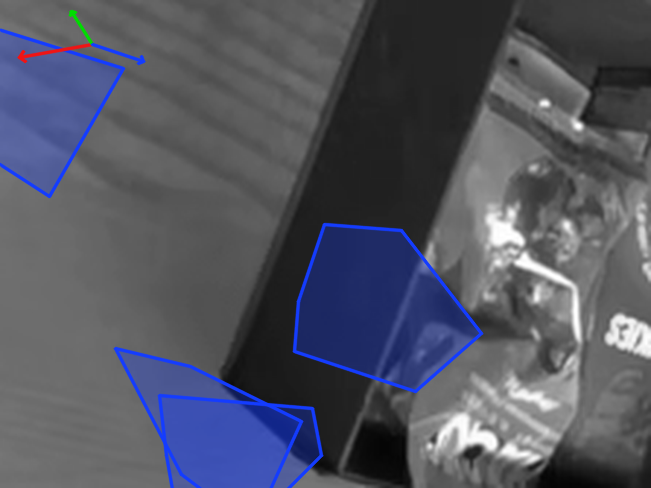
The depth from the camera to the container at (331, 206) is thirty-five centimetres.
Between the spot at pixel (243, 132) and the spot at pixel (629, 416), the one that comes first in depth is the spot at pixel (243, 132).
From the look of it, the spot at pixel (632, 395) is forty-two centimetres from the camera.
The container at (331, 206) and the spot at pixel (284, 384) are seven centimetres apart.
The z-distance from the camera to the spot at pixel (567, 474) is forty-one centimetres.
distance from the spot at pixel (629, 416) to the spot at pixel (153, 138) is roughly twenty-three centimetres
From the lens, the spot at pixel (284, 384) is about thirty-four centimetres away.
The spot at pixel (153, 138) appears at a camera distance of thirty-four centimetres.
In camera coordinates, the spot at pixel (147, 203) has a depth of thirty-four centimetres.
